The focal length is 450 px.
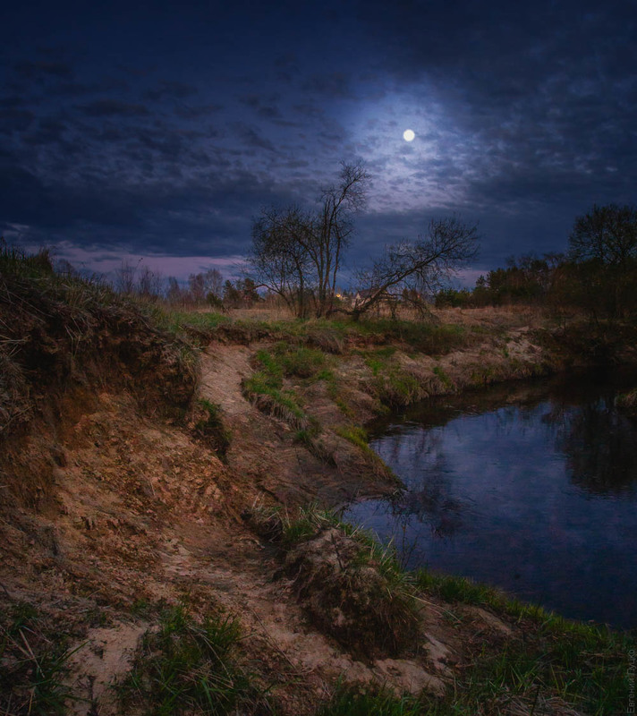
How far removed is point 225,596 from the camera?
11.2 feet

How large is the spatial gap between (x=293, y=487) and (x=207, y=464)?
1589 millimetres

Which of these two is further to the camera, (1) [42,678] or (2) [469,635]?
(2) [469,635]

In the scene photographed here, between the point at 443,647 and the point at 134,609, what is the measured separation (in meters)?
2.36

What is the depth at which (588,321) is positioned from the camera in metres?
23.9

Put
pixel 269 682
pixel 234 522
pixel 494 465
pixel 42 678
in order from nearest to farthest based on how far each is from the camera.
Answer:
pixel 42 678, pixel 269 682, pixel 234 522, pixel 494 465

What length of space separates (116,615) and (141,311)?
4288 millimetres

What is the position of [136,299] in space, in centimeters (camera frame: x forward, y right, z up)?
(659, -270, 87)

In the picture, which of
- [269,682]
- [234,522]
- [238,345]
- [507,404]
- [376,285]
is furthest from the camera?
[376,285]

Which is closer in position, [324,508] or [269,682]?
[269,682]

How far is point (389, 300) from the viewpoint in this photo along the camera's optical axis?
63.8 ft

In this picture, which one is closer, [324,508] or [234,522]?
[234,522]

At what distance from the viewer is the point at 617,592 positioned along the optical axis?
527 centimetres

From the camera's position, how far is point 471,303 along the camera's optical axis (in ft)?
120

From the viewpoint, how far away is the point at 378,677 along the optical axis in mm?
2973

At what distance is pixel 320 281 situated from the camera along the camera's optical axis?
20469mm

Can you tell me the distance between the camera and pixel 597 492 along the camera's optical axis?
814 centimetres

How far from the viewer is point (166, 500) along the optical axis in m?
4.83

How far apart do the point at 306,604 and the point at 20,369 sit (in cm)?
311

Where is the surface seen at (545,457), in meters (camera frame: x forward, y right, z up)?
(10.16, 5.18, -2.28)

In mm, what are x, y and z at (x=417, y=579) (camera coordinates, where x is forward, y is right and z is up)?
(4613, 1024, -2294)

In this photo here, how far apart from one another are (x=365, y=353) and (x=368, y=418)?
4.37m

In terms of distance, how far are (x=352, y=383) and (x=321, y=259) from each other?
8.80 m
